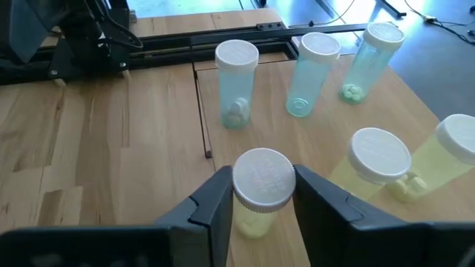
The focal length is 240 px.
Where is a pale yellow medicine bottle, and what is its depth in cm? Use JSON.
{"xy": [444, 156], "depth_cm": 12.2}
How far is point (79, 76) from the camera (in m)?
0.42
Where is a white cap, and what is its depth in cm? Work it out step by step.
Location: (263, 170)
Endpoints: (264, 148), (264, 212)
Apparent size = 212 - 148 = 64 px
Physical size ≈ 2.7 cm
Depth = focal length × physical size / apparent size = 240 × 2.7 / 64 = 10.1 cm
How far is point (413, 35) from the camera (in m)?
2.26
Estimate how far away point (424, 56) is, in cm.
204.6
